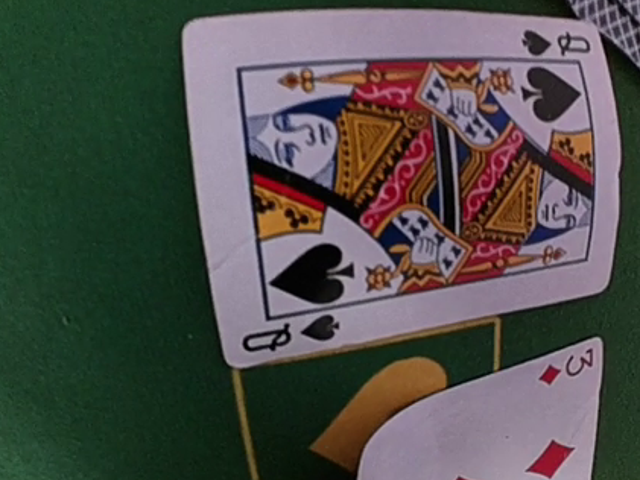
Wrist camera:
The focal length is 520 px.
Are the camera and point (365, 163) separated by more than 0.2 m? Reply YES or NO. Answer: NO
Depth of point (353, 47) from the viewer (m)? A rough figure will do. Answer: It's about 0.08 m away.
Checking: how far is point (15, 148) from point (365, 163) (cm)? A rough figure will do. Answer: Estimated: 6 cm.
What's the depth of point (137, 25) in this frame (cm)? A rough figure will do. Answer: 8 cm from the camera.
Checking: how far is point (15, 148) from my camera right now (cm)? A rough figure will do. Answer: 8 cm, roughly.
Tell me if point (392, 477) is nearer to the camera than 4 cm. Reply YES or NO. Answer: NO
